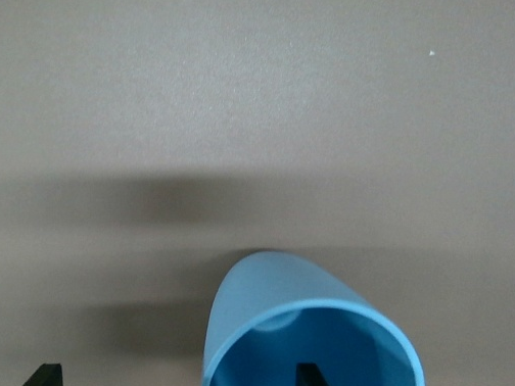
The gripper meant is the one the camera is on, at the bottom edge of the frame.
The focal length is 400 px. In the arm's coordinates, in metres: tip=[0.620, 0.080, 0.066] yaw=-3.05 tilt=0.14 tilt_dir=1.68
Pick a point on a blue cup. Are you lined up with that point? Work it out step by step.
Blue cup: at (367, 360)
Where the gripper would land: (188, 294)
Offset right in the picture ≈ 0.086 m
Offset up in the picture ≈ -0.009 m
Picture right, in the arm's axes = (cos(yaw), sin(yaw)) = (cos(-3.05), sin(-3.05)) = (-0.996, -0.091)
Picture up, in the arm's axes = (-sin(yaw), cos(yaw)) = (0.091, -0.996)
Move = offset right × picture right + offset up × picture up = 0.086 × (-0.996, -0.091) + (-0.009) × (0.091, -0.996) = (-0.086, 0.001) m
Goal = tip + move = (0.620, 0.080) + (-0.086, 0.001) = (0.534, 0.081) m
Distance to move = √((-0.086)² + 0.001²) = 0.086 m
Lined up (within 0.02 m)? 0.086 ≥ 0.02, so no
